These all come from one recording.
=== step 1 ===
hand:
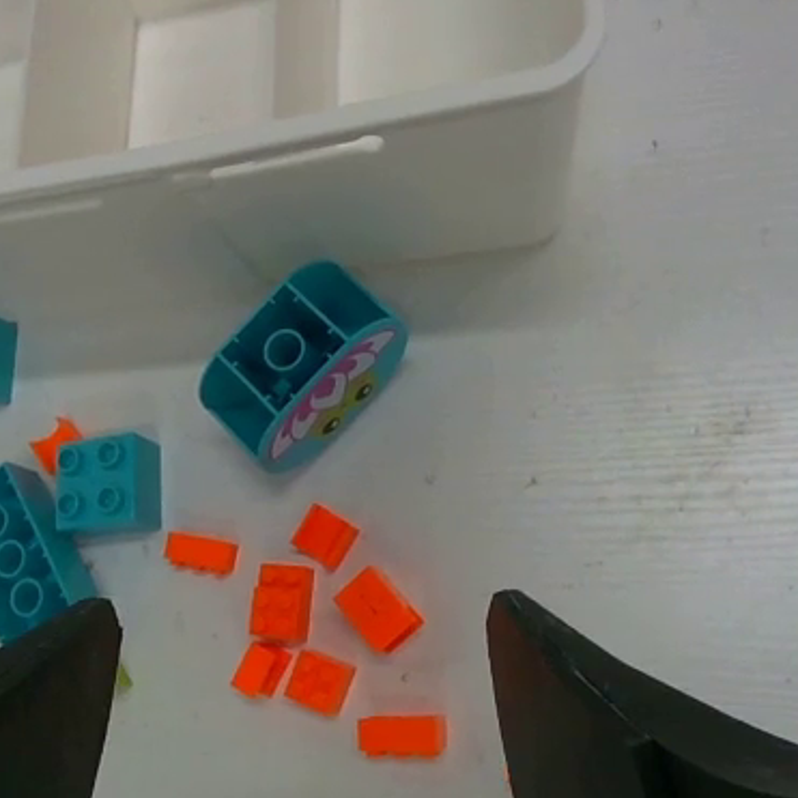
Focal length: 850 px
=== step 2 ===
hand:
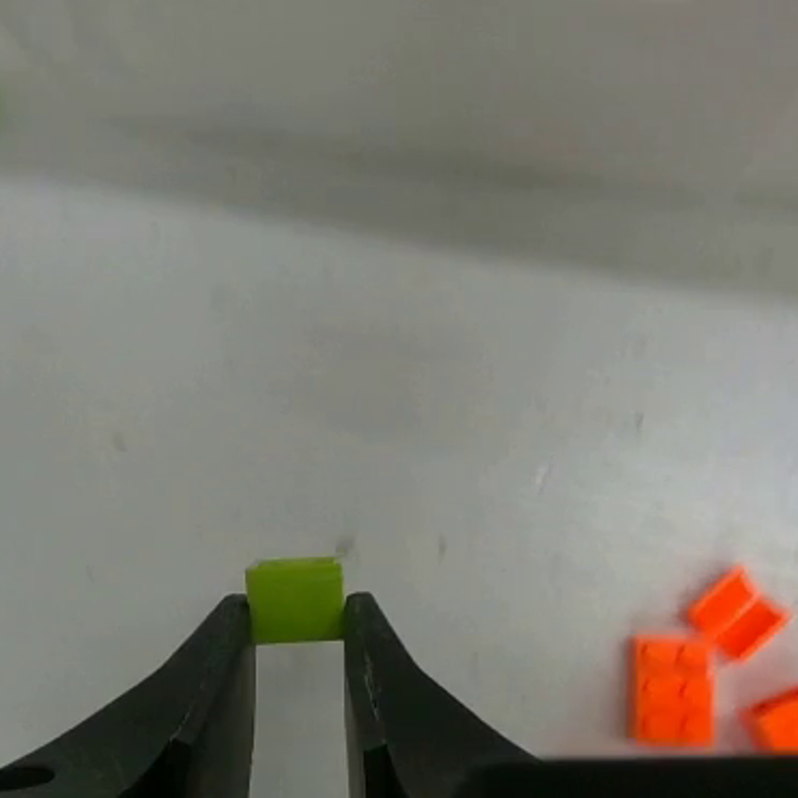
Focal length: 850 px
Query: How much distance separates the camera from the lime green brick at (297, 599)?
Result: 5.4 in
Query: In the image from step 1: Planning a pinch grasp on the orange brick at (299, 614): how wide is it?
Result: 0.8 in
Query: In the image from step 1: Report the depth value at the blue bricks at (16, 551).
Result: 11.8 in
